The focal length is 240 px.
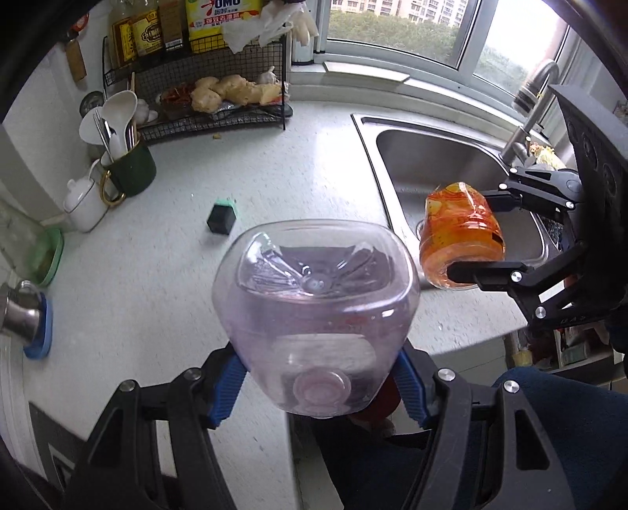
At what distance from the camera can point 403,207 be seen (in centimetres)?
58.7

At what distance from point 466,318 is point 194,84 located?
63.9 centimetres

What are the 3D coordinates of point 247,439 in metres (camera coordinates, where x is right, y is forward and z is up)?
(-0.074, 0.190, -0.182)

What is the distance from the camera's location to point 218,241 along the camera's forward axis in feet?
1.000

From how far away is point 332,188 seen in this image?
0.362 meters

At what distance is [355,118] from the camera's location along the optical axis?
0.463 meters

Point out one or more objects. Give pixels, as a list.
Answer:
- clear plastic bottle (316, 314)

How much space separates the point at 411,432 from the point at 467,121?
123.0cm

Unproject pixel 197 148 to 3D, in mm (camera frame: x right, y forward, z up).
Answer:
(-240, 392, 229)

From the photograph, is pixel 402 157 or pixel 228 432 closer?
pixel 228 432

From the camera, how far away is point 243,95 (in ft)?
1.123

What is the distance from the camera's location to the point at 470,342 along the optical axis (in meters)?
0.253

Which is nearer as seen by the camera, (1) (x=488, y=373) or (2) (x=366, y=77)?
(2) (x=366, y=77)

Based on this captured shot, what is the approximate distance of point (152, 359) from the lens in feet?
0.703

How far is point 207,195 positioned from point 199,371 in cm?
32.9

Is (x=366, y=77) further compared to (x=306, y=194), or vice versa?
(x=366, y=77)

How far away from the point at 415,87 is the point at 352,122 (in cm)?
23.0

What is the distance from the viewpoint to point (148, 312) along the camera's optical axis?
0.801ft
